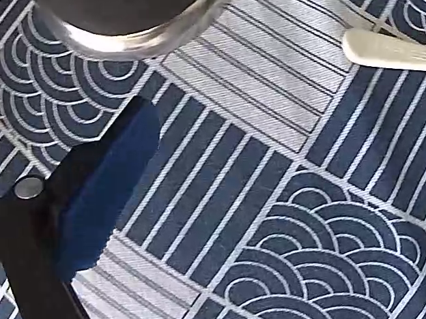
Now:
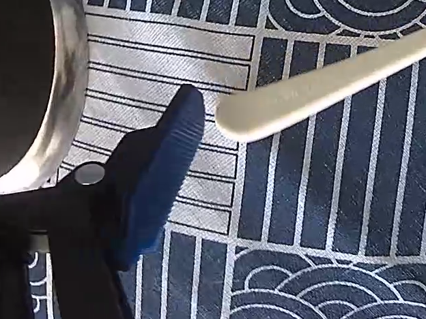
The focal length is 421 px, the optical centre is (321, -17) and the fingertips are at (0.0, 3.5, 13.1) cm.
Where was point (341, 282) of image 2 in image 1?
[362, 221]
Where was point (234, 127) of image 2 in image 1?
[355, 50]
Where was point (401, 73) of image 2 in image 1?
out of view
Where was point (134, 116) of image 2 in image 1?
[263, 39]
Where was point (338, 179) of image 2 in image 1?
[396, 139]
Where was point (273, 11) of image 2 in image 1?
[393, 14]
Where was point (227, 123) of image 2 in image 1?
[352, 46]
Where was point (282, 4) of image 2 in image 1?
[401, 12]
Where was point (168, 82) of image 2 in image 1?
[301, 26]
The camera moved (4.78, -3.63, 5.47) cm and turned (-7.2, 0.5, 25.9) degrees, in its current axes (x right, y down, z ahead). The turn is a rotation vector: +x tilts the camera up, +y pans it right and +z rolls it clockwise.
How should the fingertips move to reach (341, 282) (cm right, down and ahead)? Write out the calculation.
Same point in image 1: (362, 221)
Lens distortion: too large to triangulate
Depth by eye ≈ 11.5 cm
Right of the camera ≈ 0.6 cm
Down from the camera ≈ 10.0 cm
Offset = (right, down, depth) − fingertips = (0.6, 10.0, 11.5) − (0.0, 3.5, 13.1) = (0.6, 6.5, -1.6) cm
Would closing now pinch that exact spot? no
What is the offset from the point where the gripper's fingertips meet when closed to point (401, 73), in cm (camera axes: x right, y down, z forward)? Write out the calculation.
Same point in image 1: out of view, so can't triangulate
Depth by eye ≈ 13.8 cm
Right of the camera ≈ 2.7 cm
Down from the camera ≈ 3.1 cm
Offset = (right, down, depth) − fingertips = (2.7, 3.1, 13.8) − (0.0, 3.5, 13.1) = (2.7, -0.4, 0.7) cm
Would closing now pinch that exact spot? maybe
